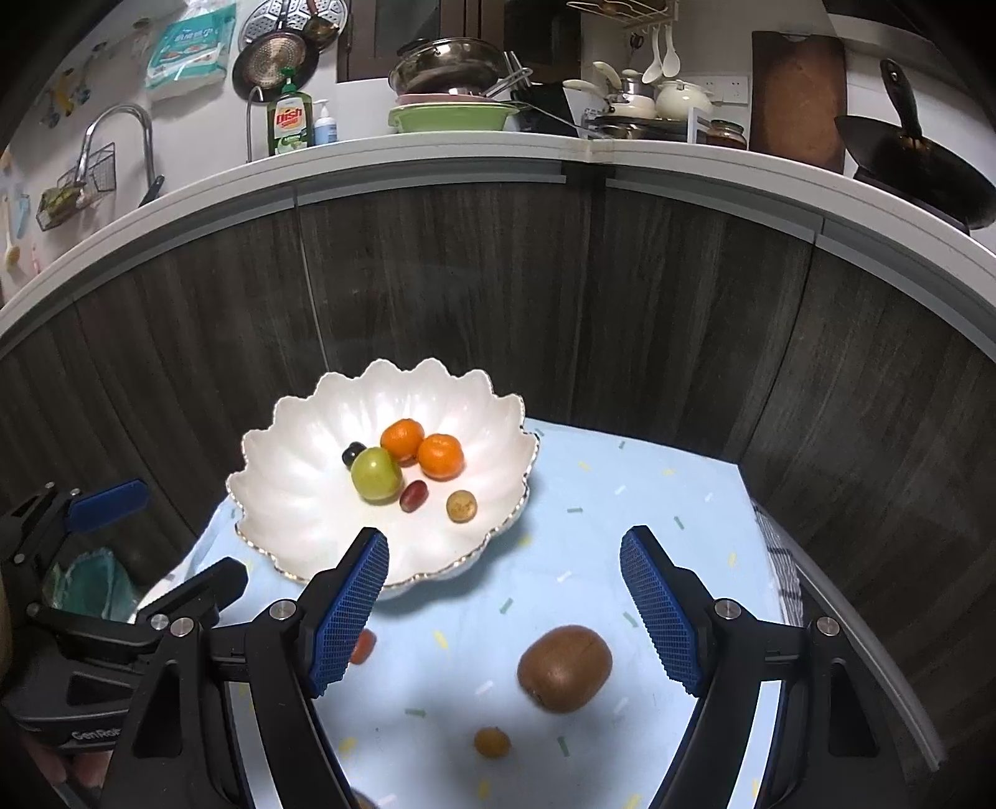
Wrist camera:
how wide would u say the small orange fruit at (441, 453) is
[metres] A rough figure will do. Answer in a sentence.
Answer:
To fit around the small orange fruit at (441, 453), the fingers should spread 0.04 metres.
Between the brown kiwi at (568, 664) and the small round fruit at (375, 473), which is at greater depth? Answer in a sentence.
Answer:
Of the brown kiwi at (568, 664) and the small round fruit at (375, 473), the one sitting further away is the small round fruit.
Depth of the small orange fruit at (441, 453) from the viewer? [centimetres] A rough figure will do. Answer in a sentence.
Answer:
In camera coordinates, the small orange fruit at (441, 453) has a depth of 35 centimetres.
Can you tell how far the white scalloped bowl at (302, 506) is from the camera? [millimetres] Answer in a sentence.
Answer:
The white scalloped bowl at (302, 506) has a depth from the camera of 330 millimetres.
